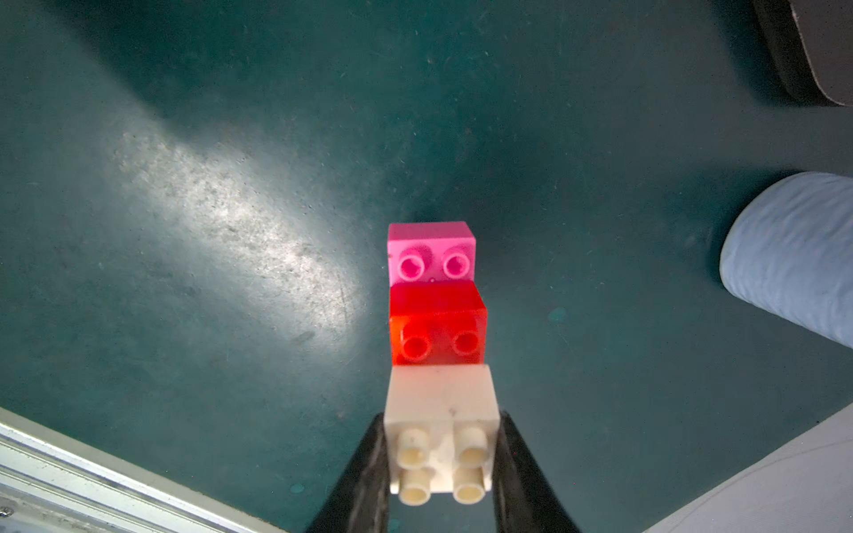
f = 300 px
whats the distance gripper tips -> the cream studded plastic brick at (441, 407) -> 0.014 meters
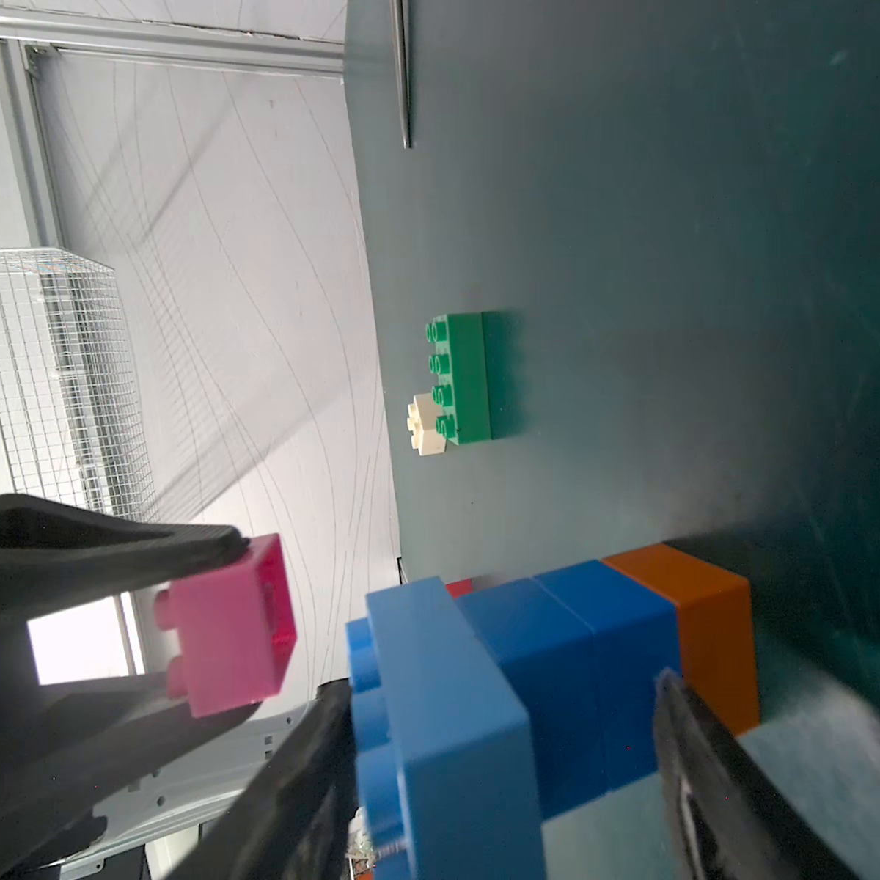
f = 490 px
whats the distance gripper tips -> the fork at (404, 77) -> 0.395 meters
